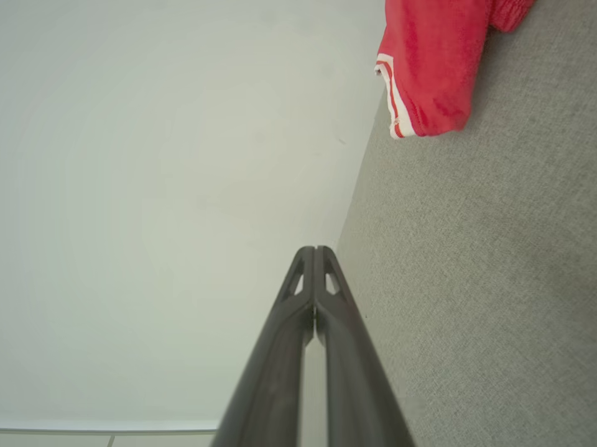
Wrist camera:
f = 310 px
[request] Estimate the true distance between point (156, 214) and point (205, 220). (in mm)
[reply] Around 84 mm
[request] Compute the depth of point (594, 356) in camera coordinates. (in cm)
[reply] Around 10.2 cm
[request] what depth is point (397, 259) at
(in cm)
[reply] Around 24.8 cm
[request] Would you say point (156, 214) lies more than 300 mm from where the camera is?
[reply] Yep
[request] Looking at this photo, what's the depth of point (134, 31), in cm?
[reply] Around 43.0 cm
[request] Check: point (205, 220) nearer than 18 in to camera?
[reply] Nope
